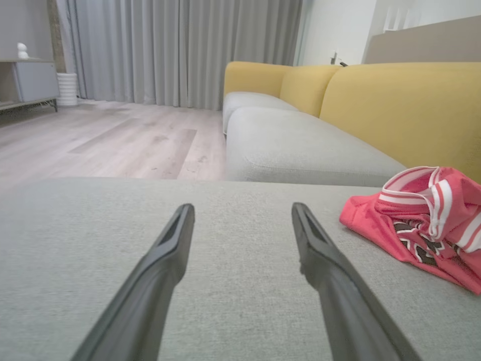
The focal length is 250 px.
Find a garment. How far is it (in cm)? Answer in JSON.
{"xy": [442, 225], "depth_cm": 23.0}
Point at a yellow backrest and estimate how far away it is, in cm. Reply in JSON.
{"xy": [431, 111], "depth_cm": 75.5}
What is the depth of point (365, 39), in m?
1.665
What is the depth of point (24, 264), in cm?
22.5
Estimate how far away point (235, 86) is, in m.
2.822
